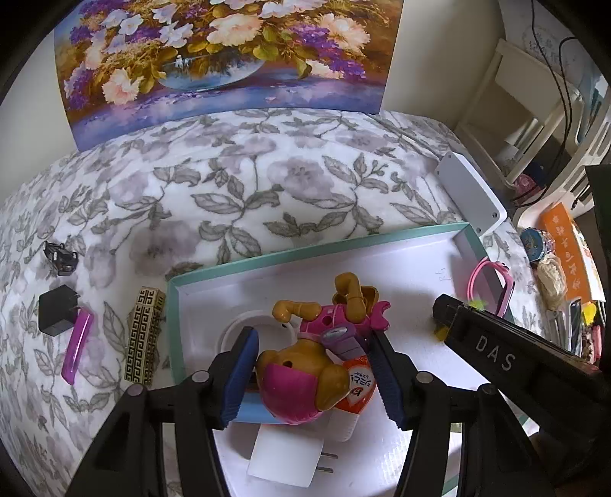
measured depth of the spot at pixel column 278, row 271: 18.5 centimetres
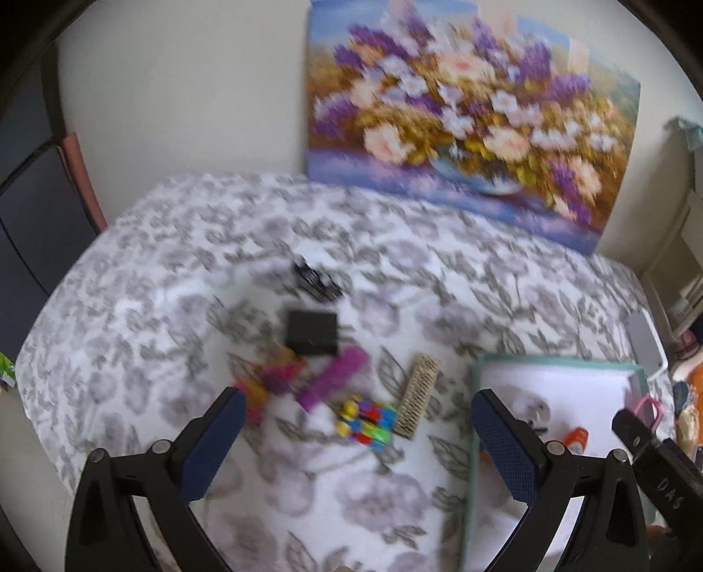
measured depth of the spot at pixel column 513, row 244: 38.0 centimetres
